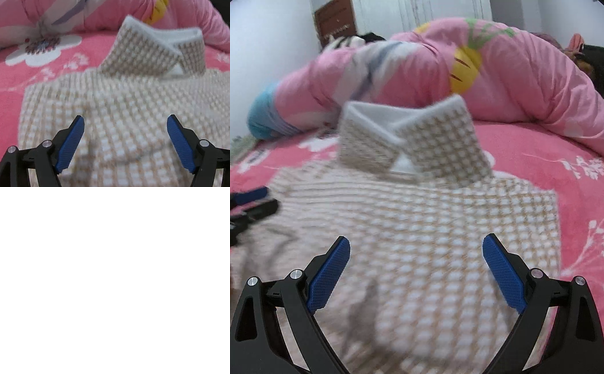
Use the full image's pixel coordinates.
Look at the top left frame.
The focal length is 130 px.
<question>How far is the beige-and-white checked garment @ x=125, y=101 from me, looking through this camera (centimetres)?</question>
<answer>The z-distance from the camera to the beige-and-white checked garment @ x=125, y=101 is 17.5 centimetres.</answer>
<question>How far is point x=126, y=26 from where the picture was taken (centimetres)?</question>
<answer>From where the picture was taken, point x=126, y=26 is about 20.6 centimetres away.</answer>
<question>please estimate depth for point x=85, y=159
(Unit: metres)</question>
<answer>The camera is separated from point x=85, y=159 by 0.116 metres.</answer>
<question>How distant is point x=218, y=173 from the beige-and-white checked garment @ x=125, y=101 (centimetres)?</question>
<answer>The straight-line distance between the beige-and-white checked garment @ x=125, y=101 and point x=218, y=173 is 15.2 centimetres.</answer>
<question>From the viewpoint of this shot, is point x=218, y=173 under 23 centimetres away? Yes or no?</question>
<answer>yes</answer>
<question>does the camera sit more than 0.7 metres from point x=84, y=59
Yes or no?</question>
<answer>no</answer>
